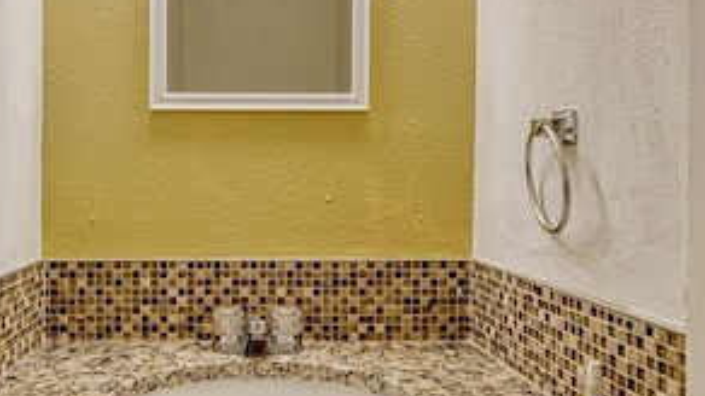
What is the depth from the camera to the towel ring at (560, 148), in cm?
104.0
